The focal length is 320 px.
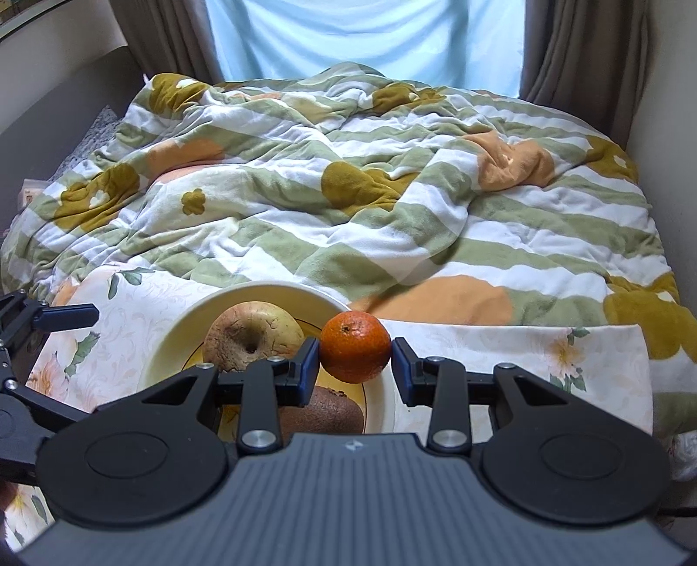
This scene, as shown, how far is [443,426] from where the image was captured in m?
0.062

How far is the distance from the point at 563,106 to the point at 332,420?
1.215 m

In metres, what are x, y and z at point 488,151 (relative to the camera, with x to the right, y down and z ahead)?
(0.289, -0.247, 0.617)

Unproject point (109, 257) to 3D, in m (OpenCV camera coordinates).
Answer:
(-0.571, -0.023, 0.606)

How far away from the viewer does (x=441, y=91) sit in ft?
2.815

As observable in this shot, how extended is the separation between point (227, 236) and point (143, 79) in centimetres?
125.8

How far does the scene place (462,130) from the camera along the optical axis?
712 mm

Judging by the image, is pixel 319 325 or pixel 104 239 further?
pixel 104 239

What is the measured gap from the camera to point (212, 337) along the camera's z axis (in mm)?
187

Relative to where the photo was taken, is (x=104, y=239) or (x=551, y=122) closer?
(x=104, y=239)

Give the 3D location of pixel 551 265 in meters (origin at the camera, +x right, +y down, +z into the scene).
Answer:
(0.314, -0.003, 0.445)

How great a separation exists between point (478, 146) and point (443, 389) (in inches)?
25.78

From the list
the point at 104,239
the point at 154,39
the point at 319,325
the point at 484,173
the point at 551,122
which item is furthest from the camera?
the point at 154,39

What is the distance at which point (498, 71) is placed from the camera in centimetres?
100.1

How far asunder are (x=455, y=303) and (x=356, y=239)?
163mm

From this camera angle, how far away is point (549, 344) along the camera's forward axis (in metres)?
0.225

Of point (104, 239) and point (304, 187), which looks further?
point (104, 239)

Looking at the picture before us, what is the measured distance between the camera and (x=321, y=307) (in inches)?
9.37

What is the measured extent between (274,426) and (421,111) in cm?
87.8

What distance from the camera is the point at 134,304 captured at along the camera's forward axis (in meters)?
0.292

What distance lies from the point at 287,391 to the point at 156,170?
87.0 cm

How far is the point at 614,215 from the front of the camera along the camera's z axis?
1.648 ft

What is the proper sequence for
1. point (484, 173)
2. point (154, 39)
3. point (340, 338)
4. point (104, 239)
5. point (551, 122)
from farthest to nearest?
point (154, 39)
point (551, 122)
point (104, 239)
point (484, 173)
point (340, 338)
